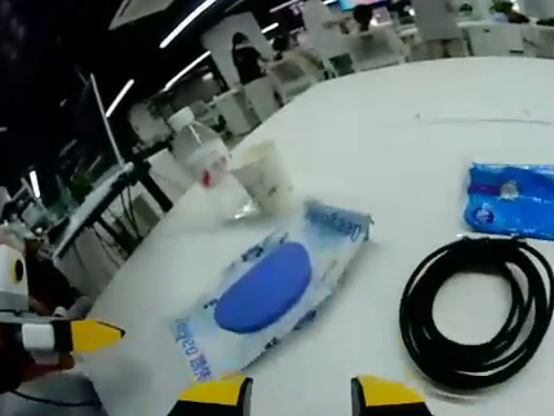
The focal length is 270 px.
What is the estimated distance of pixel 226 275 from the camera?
293 mm

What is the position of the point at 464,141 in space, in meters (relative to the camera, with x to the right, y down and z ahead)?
(0.249, -0.101, 0.301)

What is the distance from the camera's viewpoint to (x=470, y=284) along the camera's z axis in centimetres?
15.7

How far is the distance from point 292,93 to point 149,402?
3.163 meters

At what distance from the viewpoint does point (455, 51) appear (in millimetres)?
1951

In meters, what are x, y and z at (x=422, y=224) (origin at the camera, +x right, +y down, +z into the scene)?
(0.135, 0.012, 0.228)

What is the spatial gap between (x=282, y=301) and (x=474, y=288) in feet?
0.510

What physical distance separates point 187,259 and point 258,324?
8.38 inches

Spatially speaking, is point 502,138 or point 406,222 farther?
point 502,138

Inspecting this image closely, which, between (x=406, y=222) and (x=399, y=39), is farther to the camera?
(x=399, y=39)

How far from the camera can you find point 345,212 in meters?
0.244

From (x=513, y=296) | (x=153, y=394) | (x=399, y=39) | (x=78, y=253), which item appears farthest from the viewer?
(x=399, y=39)

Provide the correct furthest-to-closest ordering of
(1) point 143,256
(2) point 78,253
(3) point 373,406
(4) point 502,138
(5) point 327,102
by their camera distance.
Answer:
1. (2) point 78,253
2. (5) point 327,102
3. (1) point 143,256
4. (4) point 502,138
5. (3) point 373,406

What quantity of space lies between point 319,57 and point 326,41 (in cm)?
23.5

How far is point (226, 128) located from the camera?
4341mm

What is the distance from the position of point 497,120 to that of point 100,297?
804 mm

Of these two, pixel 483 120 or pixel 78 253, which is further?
pixel 78 253

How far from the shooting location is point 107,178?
614 mm

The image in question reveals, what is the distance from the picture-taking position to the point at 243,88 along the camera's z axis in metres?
3.380

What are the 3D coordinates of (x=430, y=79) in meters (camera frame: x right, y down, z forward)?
(0.382, -0.349, 0.570)

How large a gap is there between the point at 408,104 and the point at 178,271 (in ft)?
1.707

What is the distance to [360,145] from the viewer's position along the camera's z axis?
1.365 ft

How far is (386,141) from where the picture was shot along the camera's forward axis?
38.9 cm
